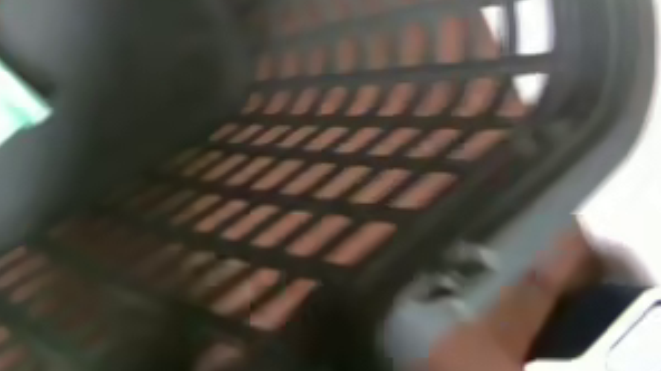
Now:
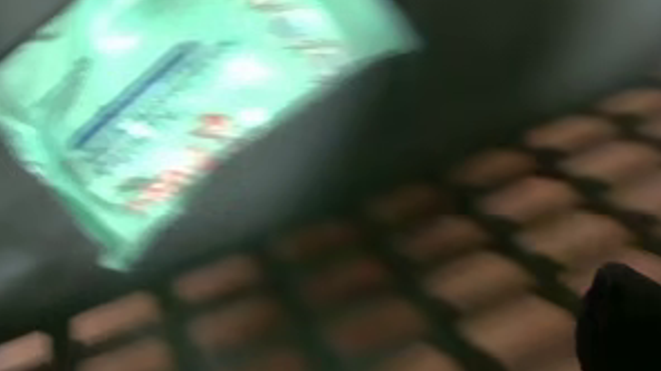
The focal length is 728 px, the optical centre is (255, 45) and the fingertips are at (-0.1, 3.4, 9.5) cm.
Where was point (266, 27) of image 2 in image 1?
out of view
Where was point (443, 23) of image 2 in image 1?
[79, 100]
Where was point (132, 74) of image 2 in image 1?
out of view
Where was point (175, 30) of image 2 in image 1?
out of view
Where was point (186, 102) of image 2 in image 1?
out of view
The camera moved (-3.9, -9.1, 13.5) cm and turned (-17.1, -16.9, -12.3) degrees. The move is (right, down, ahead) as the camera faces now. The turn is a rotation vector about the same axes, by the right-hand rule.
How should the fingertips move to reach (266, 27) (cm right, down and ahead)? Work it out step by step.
Same point in image 1: out of view, so can't triangulate
Estimated depth ≈ 23.1 cm
Right of the camera = (x − centre x) × depth / focal length = (266 − 255) × 23.1 / 728 = 0.3 cm
Down from the camera = (y − centre y) × depth / focal length = (27 − 45) × 23.1 / 728 = -0.6 cm
Offset = (right, down, depth) − fingertips = (0.3, -0.6, 23.1) − (-0.1, 3.4, 9.5) = (0.4, -4.0, 13.6) cm
Between the fingers? no
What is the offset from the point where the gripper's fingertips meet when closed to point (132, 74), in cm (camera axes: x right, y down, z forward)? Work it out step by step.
Same point in image 1: out of view, so can't triangulate
Estimated depth ≈ 22.3 cm
Right of the camera = (x − centre x) × depth / focal length = (132 − 255) × 22.3 / 728 = -3.8 cm
Down from the camera = (y − centre y) × depth / focal length = (74 − 45) × 22.3 / 728 = 0.9 cm
Offset = (right, down, depth) − fingertips = (-3.8, 0.9, 22.3) − (-0.1, 3.4, 9.5) = (-3.7, -2.5, 12.8) cm
Between the fingers? no
